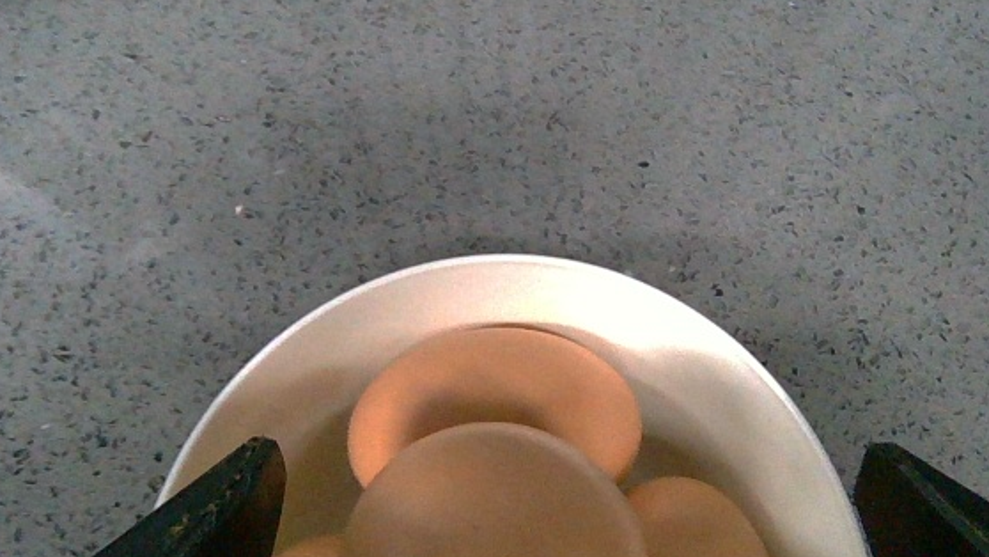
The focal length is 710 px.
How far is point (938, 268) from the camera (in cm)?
18.2
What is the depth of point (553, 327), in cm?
13.5
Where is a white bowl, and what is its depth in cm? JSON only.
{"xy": [724, 426], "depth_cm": 12.8}
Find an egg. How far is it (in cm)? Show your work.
Position in the image: (520, 375)
Opposite edges: (355, 408), (635, 400)
Size in pixels = √((635 − 355)² + (408 − 400)²) = 280 px
Real size ≈ 5.1 cm
Distance = focal length × real size / size in pixels = 710 × 5.1 / 280 = 12.9 cm
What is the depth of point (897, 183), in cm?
19.3
